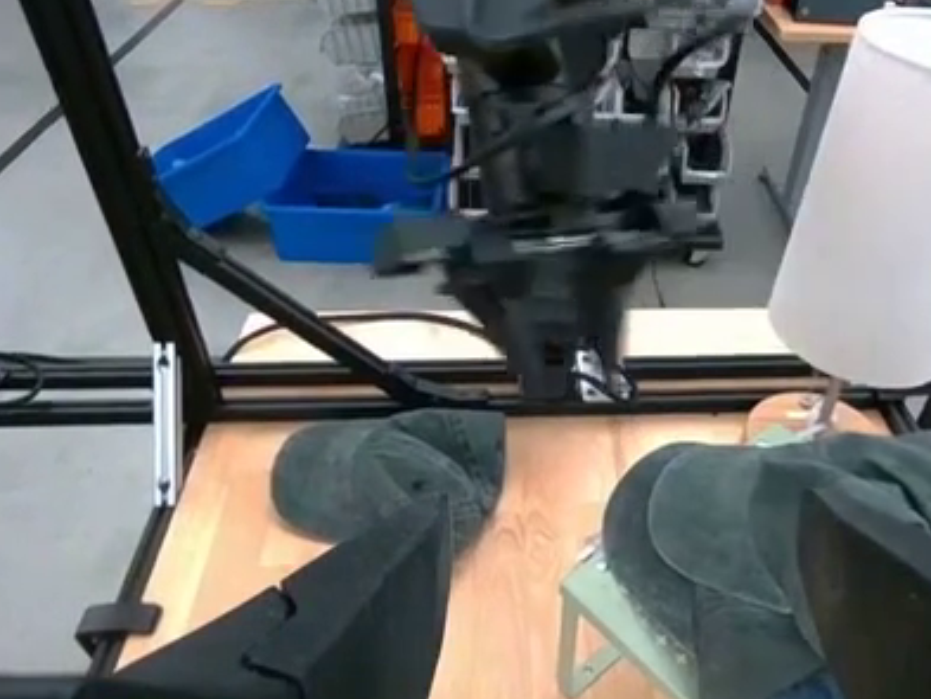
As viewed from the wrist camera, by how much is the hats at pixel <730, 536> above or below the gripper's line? 7 in down
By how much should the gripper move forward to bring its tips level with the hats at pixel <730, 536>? approx. 11 in
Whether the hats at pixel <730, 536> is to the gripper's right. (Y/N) Y
